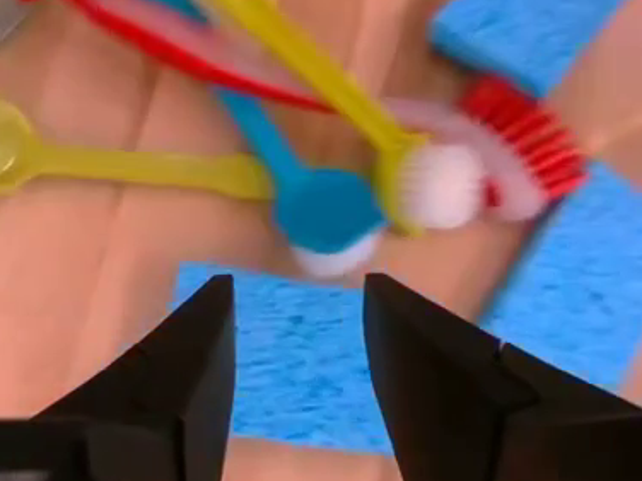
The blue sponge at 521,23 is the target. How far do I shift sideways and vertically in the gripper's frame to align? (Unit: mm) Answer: 113 mm to the right, 47 mm up
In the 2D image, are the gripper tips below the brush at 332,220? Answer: yes
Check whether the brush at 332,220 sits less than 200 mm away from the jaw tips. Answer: yes
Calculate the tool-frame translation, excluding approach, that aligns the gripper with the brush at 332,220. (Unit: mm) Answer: 18 mm to the right, 25 mm down
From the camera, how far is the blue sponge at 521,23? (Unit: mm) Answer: 262 mm
